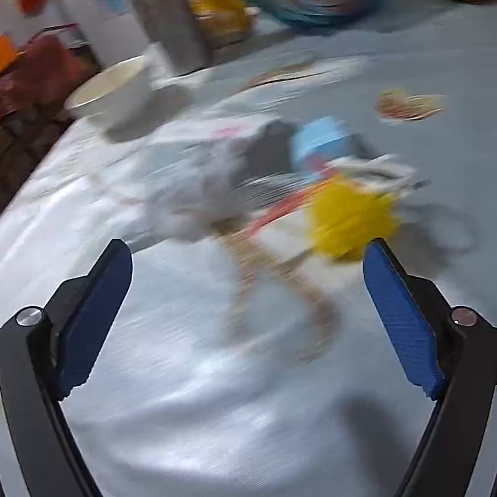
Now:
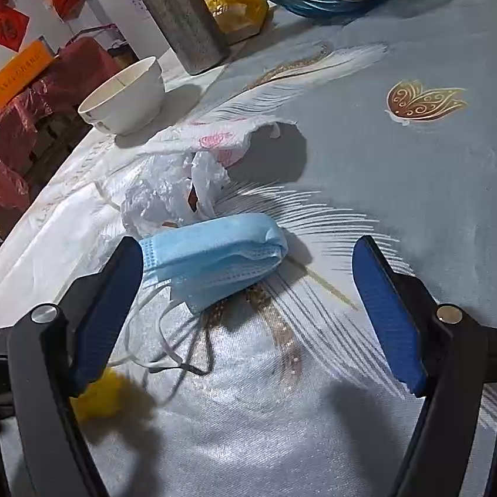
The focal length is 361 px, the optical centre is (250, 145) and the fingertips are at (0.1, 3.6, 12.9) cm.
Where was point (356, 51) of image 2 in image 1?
[342, 61]
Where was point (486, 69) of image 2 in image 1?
[463, 81]
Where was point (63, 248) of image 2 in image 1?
[60, 239]
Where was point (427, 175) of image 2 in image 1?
[417, 168]
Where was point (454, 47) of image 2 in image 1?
[433, 61]
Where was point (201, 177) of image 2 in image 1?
[219, 167]
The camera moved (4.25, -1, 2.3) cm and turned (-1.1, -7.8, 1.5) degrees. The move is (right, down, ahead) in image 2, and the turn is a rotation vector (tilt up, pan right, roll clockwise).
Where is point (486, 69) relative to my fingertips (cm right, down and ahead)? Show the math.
Match in image 1: (463, 81)
Lens distortion: too large to triangulate
Depth by eye ≈ 21.5 cm
Right of the camera ≈ 17.0 cm
Down from the camera ≈ -5.5 cm
From the fingertips = (right, down, depth) - fingertips = (17.0, -5.5, 21.5) - (0.1, 3.6, 12.9) = (16.9, -9.1, 8.6) cm
If I closed now, would that point be between the fingertips? no
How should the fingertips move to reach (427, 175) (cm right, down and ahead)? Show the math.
Match in image 1: (417, 168)
Lens distortion: noticeable, but triangulation still works here
With the camera's turn undone = (417, 168) rotated by (1.1, 7.8, -1.5) degrees = (481, 157)
Shift in x = 481 - 427 = 54 px
Pixels from centre = 481 - 250 = 231 px
Depth = (focal length × move right - pixels from centre × move ahead) / shift = (361 × 4.25 - 231 × 2.3) / 54 = (1534.25 - 531.3) / 54 = 1002.95 / 54 = 18.6 cm
Right of the camera ≈ 10.0 cm
Down from the camera ≈ 1.7 cm
From the fingertips = (right, down, depth) - fingertips = (10.0, 1.7, 18.6) - (0.1, 3.6, 12.9) = (9.9, -1.9, 5.7) cm
If I closed now, would that point be between the fingertips? no
